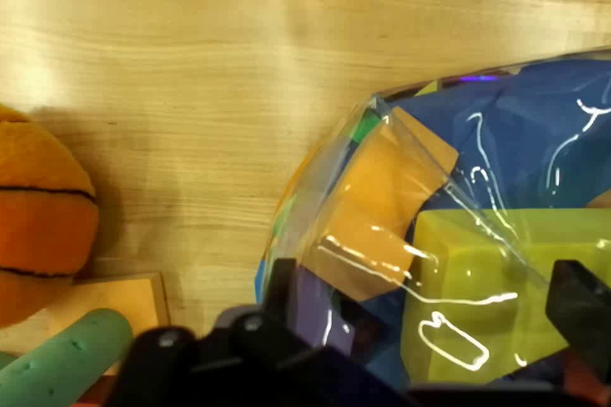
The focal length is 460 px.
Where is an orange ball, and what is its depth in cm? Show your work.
Position in the image: (15, 193)
Opposite edges: (17, 111), (17, 322)
Apparent span = 322 - 111 = 211 px
Real span: about 12.2 cm
Distance from the camera = focal length * real span / apparent span = 460 * 12.2 / 211 = 26.6 cm
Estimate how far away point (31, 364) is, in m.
0.235
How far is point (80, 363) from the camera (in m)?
0.260
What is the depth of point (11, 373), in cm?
22.4
